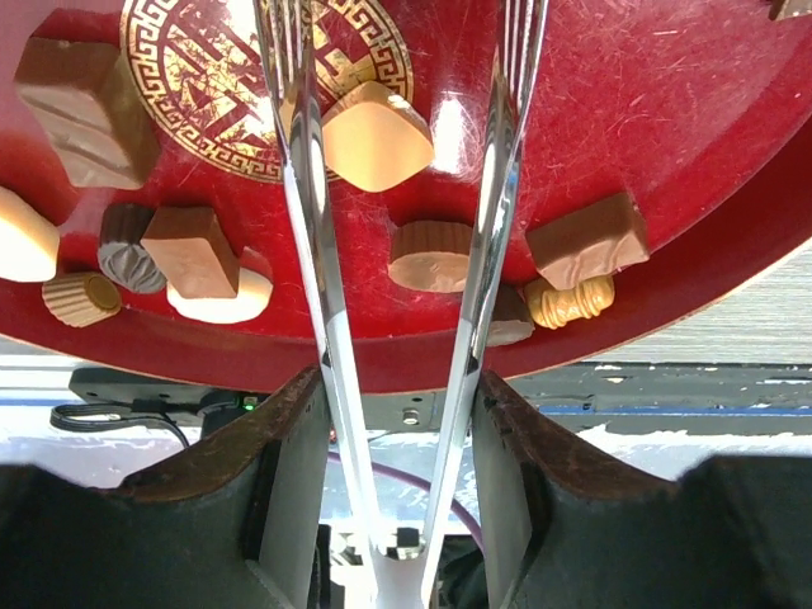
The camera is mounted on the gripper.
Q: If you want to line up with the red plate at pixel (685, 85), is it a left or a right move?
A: Right, as far as I can tell.
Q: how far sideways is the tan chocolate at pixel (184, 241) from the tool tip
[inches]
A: From here, 2.6 inches left.
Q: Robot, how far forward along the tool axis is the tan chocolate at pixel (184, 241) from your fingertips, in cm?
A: 4.1 centimetres along the approach axis.
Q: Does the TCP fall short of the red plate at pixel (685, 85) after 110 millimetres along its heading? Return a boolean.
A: False
